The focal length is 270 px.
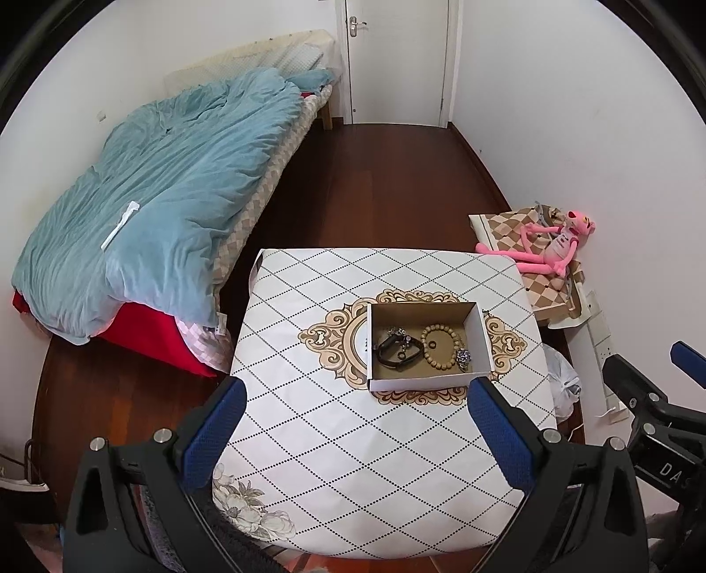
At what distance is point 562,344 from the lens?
808mm

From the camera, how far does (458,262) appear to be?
545 mm

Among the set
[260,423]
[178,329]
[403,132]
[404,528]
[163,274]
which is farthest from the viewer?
[403,132]

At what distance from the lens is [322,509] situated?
30.4cm

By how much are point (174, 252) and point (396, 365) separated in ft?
1.487

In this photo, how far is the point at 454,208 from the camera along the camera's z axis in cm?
135.7

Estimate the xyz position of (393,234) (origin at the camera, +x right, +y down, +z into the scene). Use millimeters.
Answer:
(180, -307, 1245)

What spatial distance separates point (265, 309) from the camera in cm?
49.8

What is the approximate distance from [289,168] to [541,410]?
184.4 cm

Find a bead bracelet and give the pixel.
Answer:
[442, 349]

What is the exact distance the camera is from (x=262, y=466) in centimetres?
34.0

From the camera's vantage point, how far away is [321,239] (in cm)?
123.6

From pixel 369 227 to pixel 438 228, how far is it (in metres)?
0.343

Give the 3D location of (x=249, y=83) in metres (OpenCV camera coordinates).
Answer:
(-0.645, -1.324, 1.169)

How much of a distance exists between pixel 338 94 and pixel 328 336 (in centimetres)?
227.4

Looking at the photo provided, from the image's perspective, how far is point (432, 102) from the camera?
1.834m

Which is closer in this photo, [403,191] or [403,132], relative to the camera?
[403,191]

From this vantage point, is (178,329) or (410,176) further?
(410,176)
